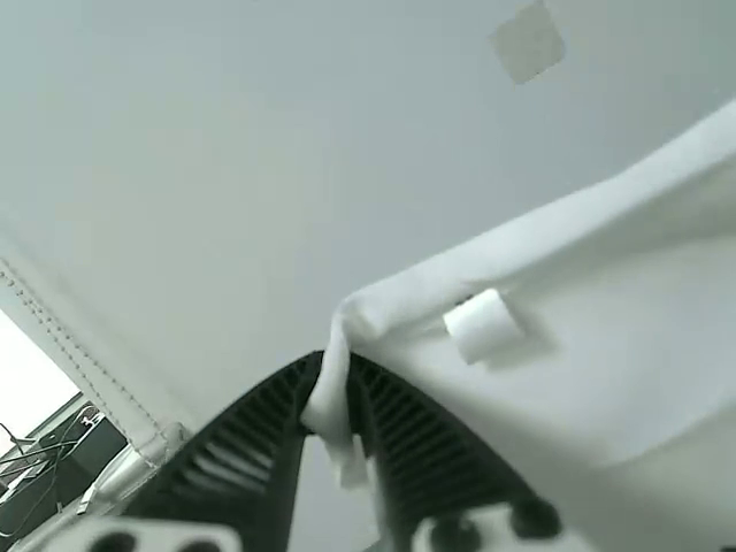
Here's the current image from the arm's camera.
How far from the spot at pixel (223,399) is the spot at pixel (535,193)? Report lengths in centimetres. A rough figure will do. approx. 39cm
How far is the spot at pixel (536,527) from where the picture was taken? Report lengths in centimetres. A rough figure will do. approx. 7cm
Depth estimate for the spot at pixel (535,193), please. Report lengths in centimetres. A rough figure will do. approx. 49cm
